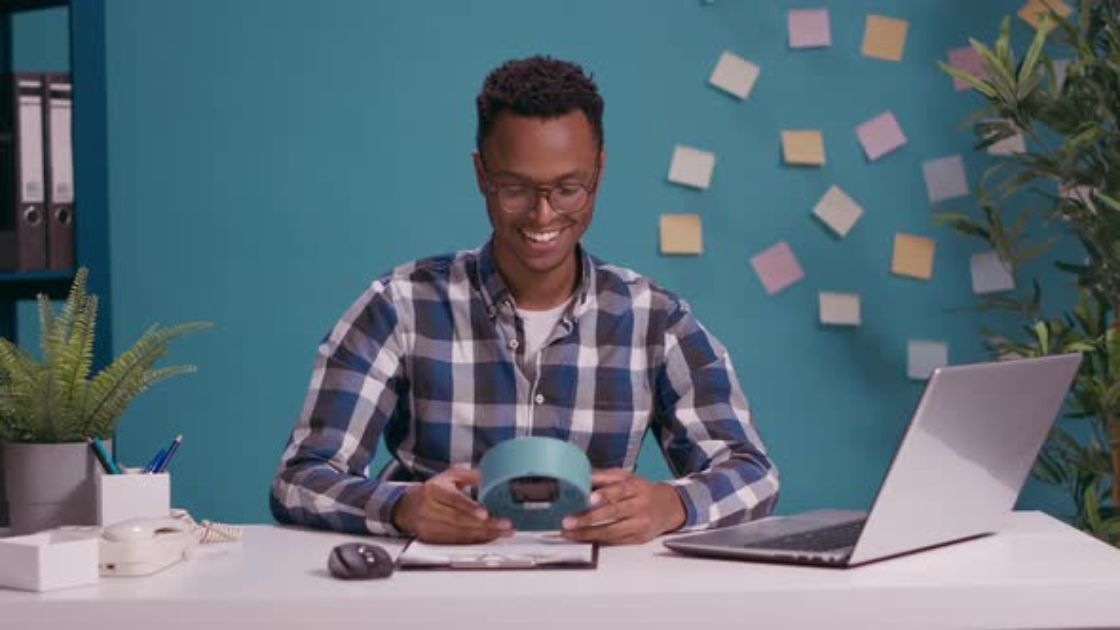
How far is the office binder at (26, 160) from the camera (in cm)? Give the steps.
Edges: (29, 73), (29, 272)
Physical span ≈ 32.2 cm
Span in the image = 272 - 73 = 199 px
Focal length ≈ 1510 px
Depth = focal length · physical span / span in the image = 1510 · 32.2 / 199 = 244.3 cm
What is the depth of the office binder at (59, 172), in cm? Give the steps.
Edges: (57, 73), (61, 270)
Physical span ≈ 32.0 cm
Span in the image = √((61 - 57)² + (270 - 73)²) = 197 px
Depth = focal length · physical span / span in the image = 1510 · 32.0 / 197 = 245.3 cm
